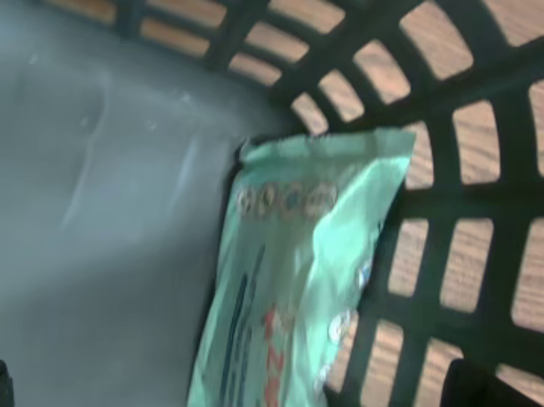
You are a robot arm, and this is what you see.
Operator: I want to know the distance between the gripper fingertips and the green packet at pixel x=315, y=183.
Robot: The green packet is 8.1 centimeters away.
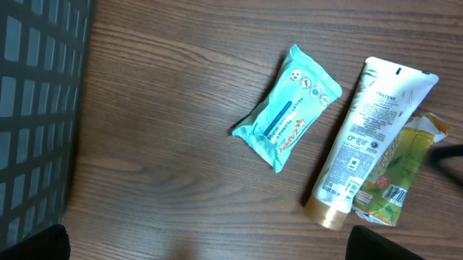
Operator: I want to know the distance between the gripper fingertips and the teal wipes pack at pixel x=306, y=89.
Robot: The teal wipes pack is 26.0 centimeters away.
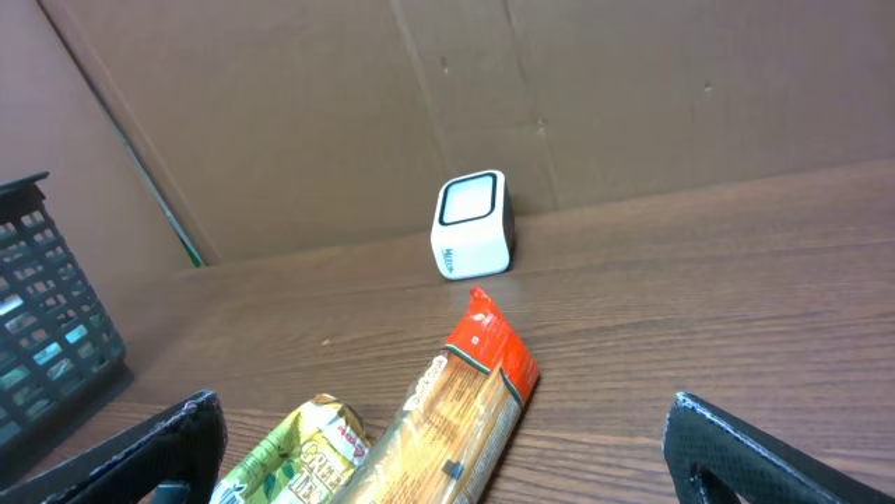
Operator: I want to know the distance between the gripper fingertips and the green packet at pixel x=302, y=461.
Robot: The green packet at pixel x=302, y=461 is 26.4 centimeters away.
